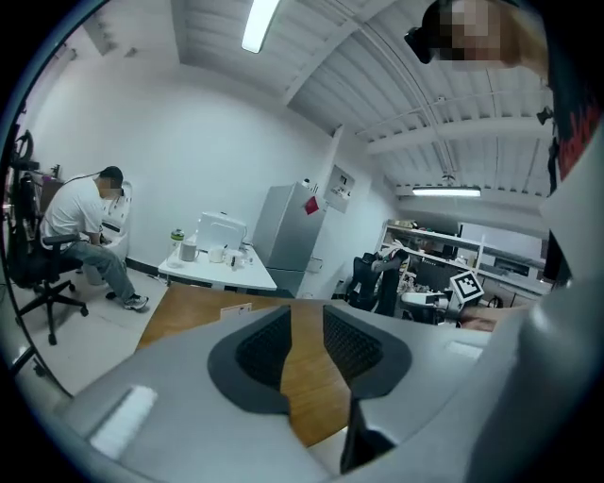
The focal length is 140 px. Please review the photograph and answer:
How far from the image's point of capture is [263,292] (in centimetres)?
121.2

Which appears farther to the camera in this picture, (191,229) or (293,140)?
(293,140)

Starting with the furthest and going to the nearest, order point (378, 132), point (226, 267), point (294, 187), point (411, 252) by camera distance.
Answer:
point (411, 252), point (378, 132), point (294, 187), point (226, 267)

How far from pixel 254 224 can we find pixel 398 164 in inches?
114.85

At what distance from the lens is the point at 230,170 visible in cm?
148.2

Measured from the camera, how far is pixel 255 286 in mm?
709

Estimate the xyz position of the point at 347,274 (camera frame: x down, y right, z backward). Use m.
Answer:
(0.695, 0.834, -2.587)

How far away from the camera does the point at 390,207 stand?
3122 mm

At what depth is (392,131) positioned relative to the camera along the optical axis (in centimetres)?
169.6

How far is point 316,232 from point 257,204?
0.818m

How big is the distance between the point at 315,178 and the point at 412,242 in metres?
2.860

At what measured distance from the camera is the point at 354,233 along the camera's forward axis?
2442 millimetres

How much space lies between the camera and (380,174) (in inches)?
108.19

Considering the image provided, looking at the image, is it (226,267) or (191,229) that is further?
(191,229)

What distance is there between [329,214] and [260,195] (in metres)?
1.003

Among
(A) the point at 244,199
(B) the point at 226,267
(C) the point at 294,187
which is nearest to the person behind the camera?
(B) the point at 226,267

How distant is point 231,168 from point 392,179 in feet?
11.153

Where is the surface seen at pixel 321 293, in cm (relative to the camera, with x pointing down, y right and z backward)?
(93.2, 29.6, -228.7)

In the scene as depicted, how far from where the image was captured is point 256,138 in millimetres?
1535

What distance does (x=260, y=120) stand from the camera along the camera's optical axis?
4.931 ft

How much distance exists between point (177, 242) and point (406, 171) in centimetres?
363.1

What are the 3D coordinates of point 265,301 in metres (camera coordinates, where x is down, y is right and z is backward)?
(0.304, -0.183, -0.641)
